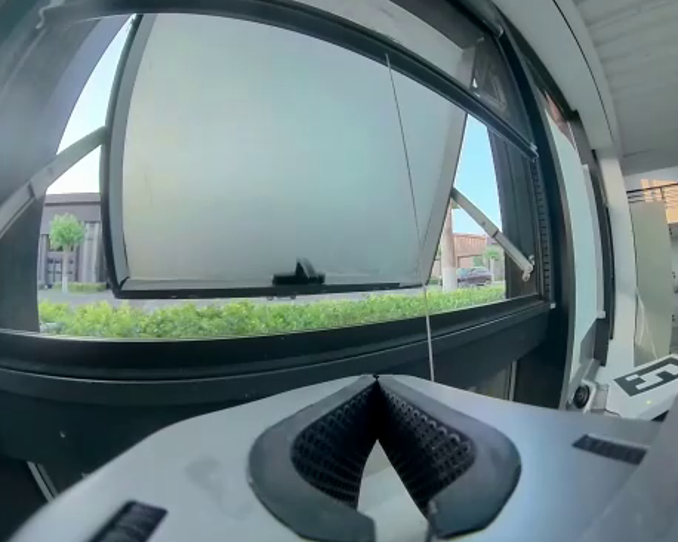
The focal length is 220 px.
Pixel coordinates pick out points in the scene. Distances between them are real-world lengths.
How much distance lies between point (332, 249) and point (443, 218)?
32.9cm

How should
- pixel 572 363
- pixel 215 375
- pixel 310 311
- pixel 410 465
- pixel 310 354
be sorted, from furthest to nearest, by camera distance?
pixel 310 311, pixel 572 363, pixel 310 354, pixel 215 375, pixel 410 465

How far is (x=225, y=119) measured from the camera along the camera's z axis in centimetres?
35.8

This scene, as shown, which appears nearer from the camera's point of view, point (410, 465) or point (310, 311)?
point (410, 465)

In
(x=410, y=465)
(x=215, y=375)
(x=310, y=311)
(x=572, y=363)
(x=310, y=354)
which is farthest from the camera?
(x=310, y=311)

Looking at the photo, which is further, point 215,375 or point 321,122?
point 321,122

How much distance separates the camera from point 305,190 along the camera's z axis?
18.29 inches

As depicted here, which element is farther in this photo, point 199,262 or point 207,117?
point 199,262

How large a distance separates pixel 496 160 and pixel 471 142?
0.095m

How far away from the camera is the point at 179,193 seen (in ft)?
1.220

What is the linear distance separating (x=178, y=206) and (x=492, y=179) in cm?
70.9

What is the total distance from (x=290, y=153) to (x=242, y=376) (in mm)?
428

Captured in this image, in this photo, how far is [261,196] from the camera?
0.434m

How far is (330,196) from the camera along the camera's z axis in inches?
19.23

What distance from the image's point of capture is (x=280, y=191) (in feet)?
1.463

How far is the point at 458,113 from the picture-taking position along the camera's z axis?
0.494 metres

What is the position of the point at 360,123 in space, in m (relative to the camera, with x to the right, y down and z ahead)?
(0.041, -0.336, 0.453)

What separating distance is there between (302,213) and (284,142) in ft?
0.497

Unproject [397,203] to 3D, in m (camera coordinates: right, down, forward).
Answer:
(0.151, -0.178, 0.557)

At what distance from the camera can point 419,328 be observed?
192 millimetres

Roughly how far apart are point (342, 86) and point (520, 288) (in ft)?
1.959

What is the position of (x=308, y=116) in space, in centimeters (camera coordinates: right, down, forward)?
(-7.1, -31.9, 41.1)

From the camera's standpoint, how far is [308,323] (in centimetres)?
113.7
